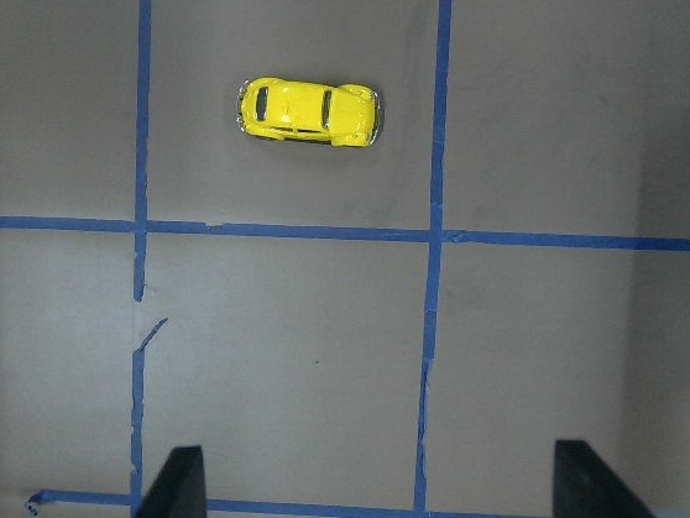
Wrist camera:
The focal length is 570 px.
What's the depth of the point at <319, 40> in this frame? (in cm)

The camera is 46.1cm from the point at <319, 40>.

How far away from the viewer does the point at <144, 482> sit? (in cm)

I'd say 50.1cm.

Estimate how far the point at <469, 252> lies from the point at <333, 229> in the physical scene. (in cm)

That's roughly 11.4cm.

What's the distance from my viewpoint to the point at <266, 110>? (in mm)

Roughly 436mm from the viewpoint.

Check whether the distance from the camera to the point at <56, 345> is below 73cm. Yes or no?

yes

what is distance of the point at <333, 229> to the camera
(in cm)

Maybe 47.6cm.

